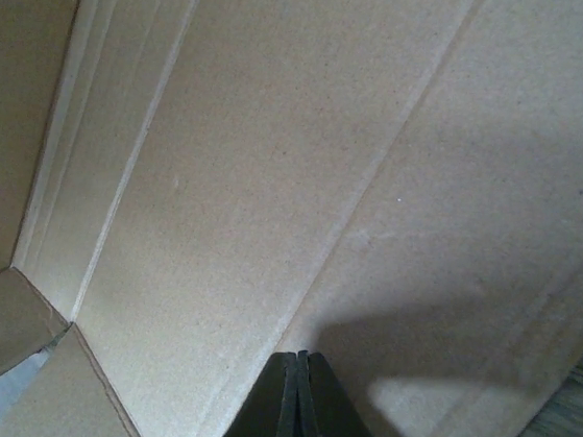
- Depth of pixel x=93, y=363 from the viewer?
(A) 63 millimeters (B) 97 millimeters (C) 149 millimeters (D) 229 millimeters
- (C)
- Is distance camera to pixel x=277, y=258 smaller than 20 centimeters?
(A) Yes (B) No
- (A)
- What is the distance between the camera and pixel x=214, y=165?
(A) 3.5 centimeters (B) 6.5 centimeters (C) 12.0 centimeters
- (C)
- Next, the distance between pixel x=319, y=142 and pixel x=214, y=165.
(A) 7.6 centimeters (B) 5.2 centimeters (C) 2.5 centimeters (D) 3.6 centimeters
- (D)
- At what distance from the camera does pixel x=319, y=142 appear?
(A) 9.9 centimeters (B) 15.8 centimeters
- (A)
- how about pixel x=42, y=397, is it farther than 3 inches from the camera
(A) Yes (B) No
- (A)
